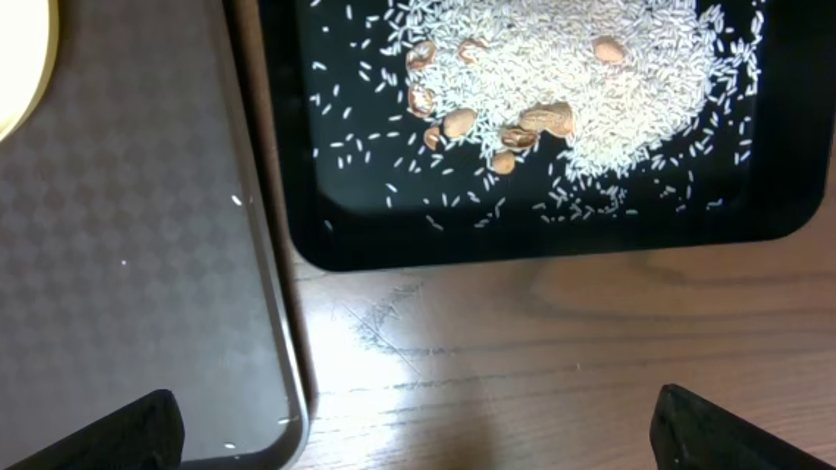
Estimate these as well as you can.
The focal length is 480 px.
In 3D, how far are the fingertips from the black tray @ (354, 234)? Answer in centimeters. 19.4
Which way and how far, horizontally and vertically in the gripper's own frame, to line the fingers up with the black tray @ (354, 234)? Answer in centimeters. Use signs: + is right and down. -3.2, 3.5
